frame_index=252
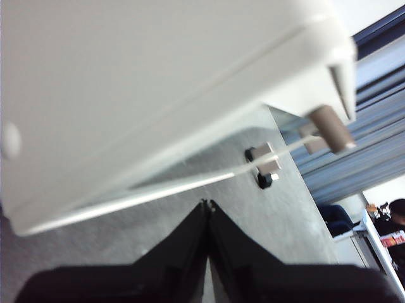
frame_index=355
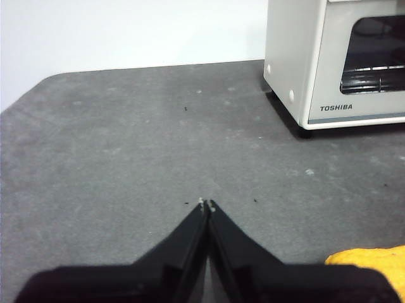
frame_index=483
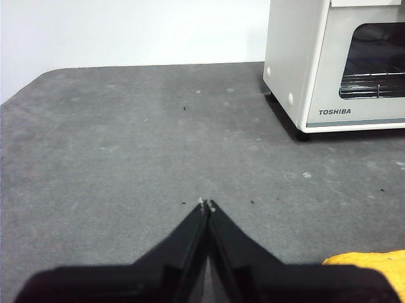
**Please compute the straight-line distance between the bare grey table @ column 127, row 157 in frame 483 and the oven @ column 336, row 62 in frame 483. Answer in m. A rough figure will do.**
Looks like 0.28 m.

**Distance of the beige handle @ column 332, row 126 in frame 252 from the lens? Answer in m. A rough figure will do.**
I'd say 0.17 m.

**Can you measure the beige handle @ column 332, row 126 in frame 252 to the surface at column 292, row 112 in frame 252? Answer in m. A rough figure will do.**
Roughly 0.04 m in a straight line.

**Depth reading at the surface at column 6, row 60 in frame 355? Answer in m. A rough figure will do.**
About 0.69 m.

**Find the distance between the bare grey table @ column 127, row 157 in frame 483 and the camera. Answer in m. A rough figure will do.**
Roughly 0.38 m.

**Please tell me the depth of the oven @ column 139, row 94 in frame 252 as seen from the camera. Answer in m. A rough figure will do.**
Around 0.11 m.

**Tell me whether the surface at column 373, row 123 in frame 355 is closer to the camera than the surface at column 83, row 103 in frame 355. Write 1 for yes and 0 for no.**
1

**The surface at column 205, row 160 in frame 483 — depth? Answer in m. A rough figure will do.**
It's 0.37 m away.

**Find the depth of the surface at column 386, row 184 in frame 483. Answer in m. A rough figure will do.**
That's 0.33 m.

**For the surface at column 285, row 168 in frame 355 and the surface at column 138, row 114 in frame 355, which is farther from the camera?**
That would be the surface at column 138, row 114 in frame 355.

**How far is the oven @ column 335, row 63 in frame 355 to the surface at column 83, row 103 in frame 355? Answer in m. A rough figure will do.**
About 0.44 m apart.

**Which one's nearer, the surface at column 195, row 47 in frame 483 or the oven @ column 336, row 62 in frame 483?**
The oven @ column 336, row 62 in frame 483, I think.

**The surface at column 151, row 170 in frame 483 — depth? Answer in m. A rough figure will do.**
I'd estimate 0.35 m.

